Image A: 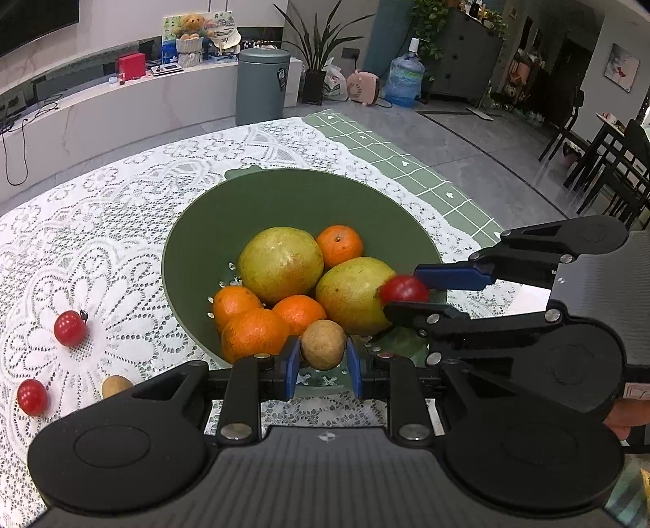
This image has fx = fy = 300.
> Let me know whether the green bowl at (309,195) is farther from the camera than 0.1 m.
Yes
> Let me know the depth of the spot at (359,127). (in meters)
0.55 m
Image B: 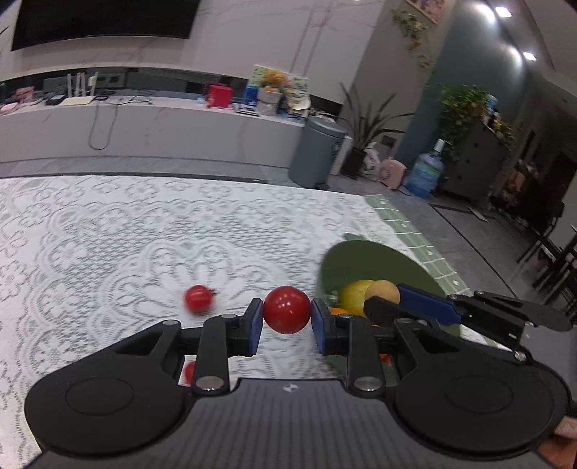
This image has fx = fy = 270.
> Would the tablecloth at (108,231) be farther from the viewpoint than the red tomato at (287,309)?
Yes
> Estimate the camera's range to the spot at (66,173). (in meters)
1.00 m
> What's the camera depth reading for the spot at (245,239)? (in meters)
0.40 m
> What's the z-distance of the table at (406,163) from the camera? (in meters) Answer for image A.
0.48 m
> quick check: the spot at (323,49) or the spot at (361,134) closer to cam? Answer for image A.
The spot at (361,134)
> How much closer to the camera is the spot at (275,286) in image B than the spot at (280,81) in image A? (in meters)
0.86 m
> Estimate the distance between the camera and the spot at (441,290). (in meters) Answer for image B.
0.32 m
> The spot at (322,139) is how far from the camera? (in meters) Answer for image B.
1.42 m
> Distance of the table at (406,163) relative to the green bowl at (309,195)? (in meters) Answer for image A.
0.29 m
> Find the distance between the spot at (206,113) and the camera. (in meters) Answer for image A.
1.31 m
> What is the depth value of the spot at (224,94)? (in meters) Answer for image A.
1.29 m
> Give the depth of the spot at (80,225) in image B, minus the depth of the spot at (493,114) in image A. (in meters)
-2.48 m
